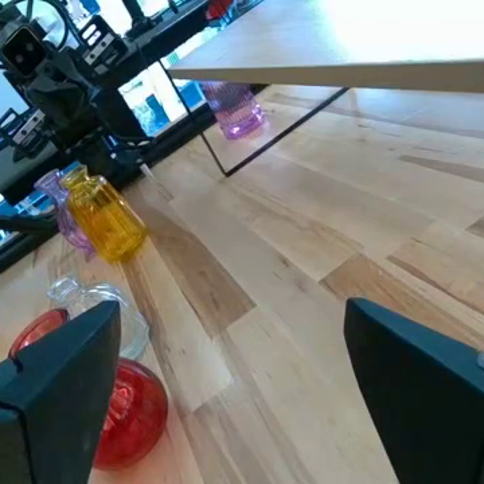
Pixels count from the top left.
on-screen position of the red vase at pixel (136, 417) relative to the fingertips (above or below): Below.
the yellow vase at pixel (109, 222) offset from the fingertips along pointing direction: 15 inches.
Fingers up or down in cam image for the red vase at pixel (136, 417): Down.
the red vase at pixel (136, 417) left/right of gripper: Left.
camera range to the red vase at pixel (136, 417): 10 inches.
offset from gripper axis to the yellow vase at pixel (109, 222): 4 inches left; 4 inches down.
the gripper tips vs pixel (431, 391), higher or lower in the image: Higher.
